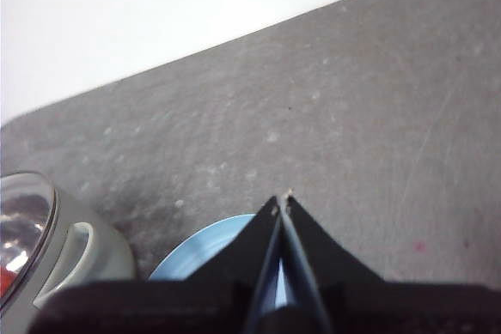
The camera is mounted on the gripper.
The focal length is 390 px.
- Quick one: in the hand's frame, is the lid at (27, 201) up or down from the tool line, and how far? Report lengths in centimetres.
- Shift 14.5 centimetres down.
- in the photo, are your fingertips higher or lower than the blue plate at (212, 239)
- The fingertips are higher in the photo.
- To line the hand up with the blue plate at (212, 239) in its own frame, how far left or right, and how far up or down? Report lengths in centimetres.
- Shift 7.2 centimetres left and 18.1 centimetres down.
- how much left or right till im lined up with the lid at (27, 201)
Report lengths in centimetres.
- 26.7 centimetres left.
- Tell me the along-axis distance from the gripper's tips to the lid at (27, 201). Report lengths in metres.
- Still 0.240 metres.
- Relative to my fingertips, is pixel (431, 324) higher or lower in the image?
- Pixel (431, 324) is lower in the image.
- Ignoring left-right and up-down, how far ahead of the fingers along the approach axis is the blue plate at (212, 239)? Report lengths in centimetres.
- Something like 22.4 centimetres.
